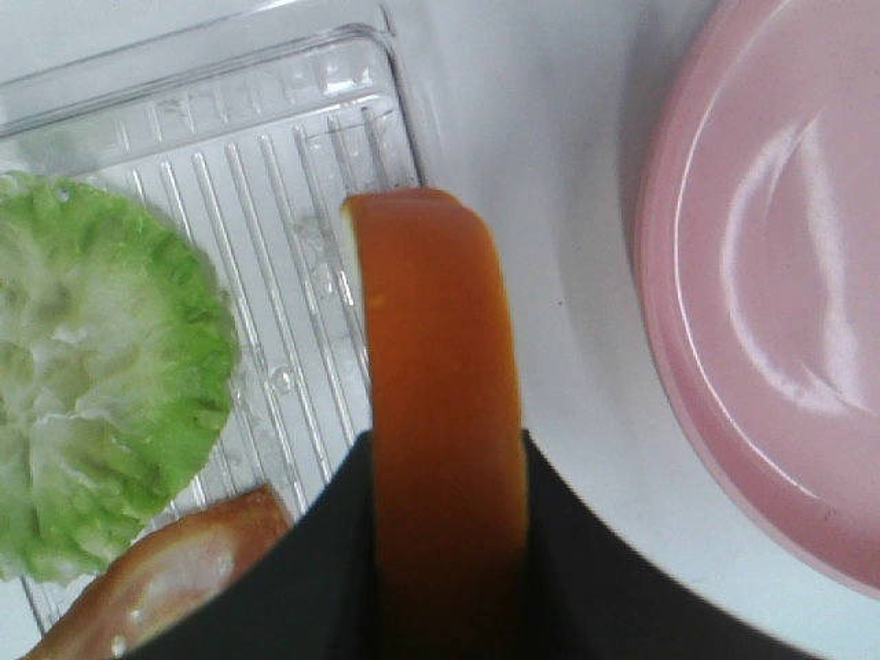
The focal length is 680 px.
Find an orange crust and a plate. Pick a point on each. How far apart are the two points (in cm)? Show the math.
Orange crust: at (450, 495), depth ≈ 7.9 cm
Plate: at (759, 227), depth ≈ 20.1 cm
Offset in the image plane ≈ 10.3 cm
Depth offset = 20.1 - 7.9 = 12.2 cm
Distance = √(offset in the image plane² + depth offset²) = √(10.3² + 12.2²) = 16.0 cm
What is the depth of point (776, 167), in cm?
19.8
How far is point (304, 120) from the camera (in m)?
0.210
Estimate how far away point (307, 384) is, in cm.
22.1
